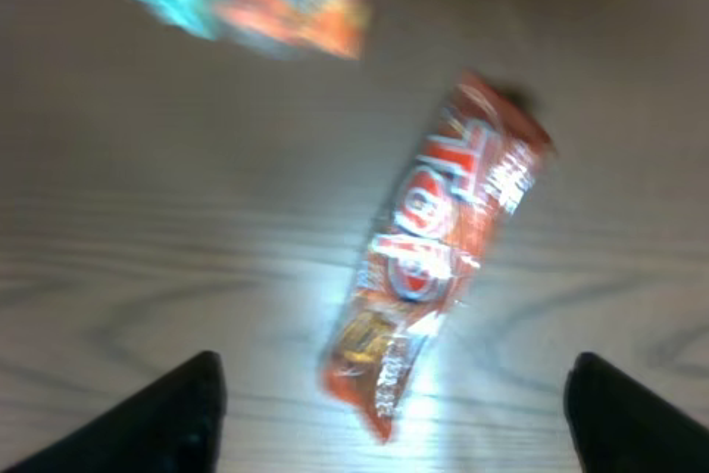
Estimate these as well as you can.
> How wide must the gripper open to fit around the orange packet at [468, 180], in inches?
Looks like 2.0 inches.
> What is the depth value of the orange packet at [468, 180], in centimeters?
It's about 20.9 centimeters away.
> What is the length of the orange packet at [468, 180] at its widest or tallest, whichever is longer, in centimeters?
17.1 centimeters end to end.
